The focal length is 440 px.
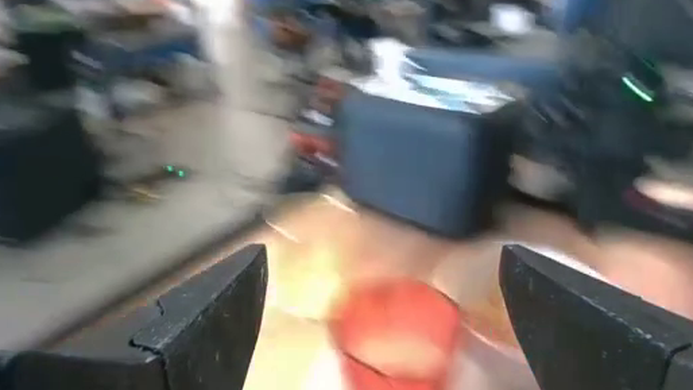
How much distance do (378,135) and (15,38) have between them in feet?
10.049

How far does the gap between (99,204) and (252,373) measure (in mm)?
2571

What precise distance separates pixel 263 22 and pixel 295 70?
0.636m

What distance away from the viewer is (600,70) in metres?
0.382

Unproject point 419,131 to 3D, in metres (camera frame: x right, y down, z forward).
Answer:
(0.093, -0.081, 0.554)

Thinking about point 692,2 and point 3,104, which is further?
point 3,104

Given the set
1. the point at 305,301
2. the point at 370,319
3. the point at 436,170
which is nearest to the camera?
the point at 370,319

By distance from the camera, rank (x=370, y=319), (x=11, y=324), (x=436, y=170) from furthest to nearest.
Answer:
(x=11, y=324)
(x=436, y=170)
(x=370, y=319)

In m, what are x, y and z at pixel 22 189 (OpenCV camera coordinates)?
(-1.575, -0.027, 2.095)

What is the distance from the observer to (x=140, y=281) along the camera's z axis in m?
0.508

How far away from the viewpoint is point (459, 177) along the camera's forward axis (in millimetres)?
539

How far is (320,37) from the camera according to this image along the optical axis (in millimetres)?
4773

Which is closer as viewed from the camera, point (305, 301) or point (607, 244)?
point (305, 301)

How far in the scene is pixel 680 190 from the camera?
2.123 feet

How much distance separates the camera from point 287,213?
0.670 metres

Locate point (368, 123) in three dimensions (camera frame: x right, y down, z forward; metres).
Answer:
(0.031, -0.099, 0.602)

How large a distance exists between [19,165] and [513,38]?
222.5 cm

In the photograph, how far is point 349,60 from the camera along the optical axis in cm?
480.9

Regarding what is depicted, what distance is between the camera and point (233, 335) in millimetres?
87

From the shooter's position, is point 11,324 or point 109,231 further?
point 109,231

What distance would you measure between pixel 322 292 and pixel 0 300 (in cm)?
195.6

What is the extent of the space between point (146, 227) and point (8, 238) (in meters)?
0.641

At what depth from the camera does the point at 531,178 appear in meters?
0.680
